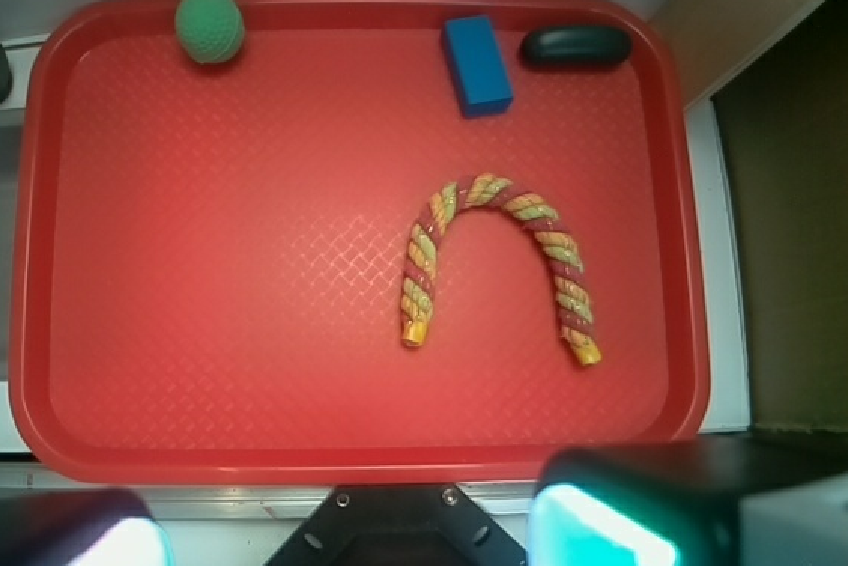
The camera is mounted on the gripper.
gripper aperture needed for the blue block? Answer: Approx. 1.3 in.
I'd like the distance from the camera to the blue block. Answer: Approx. 11.9 in.
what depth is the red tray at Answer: Approx. 11.8 in.
